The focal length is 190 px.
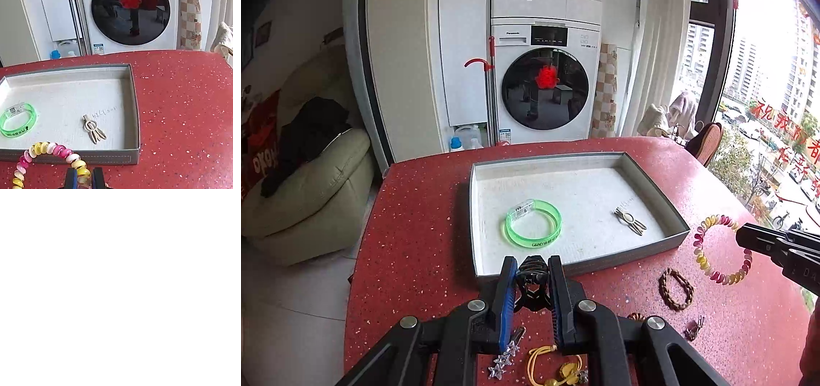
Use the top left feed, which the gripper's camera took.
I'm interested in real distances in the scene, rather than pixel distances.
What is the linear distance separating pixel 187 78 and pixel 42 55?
3.046 ft

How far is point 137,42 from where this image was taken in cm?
129.8

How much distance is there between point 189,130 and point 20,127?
282 millimetres

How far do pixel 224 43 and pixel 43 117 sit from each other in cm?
74.2

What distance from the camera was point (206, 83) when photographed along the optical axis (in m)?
0.40

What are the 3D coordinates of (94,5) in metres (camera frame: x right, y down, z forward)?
(-0.117, -0.566, 1.133)

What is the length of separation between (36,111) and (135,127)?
0.19 m

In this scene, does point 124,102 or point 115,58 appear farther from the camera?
point 115,58

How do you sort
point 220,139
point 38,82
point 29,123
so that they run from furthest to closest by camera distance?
point 38,82
point 29,123
point 220,139

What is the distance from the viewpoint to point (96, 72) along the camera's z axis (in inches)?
16.02

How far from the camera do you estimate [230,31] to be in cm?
71.3

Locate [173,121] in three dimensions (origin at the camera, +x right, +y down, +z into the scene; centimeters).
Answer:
(9.7, 4.2, 31.8)

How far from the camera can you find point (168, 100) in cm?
35.9

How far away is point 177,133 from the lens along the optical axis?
0.974 feet

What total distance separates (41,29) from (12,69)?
72.3 centimetres

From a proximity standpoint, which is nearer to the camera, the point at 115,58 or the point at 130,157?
the point at 130,157

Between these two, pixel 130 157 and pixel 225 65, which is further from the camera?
pixel 225 65

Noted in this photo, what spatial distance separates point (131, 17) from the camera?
1183 millimetres

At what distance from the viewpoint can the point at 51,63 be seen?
50.3cm

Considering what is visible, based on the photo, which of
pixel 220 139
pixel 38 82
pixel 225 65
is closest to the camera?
pixel 220 139

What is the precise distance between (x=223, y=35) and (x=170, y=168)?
716mm

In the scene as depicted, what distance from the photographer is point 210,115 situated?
0.33m

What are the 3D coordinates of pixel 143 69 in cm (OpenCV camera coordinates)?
(6.3, -5.9, 44.6)
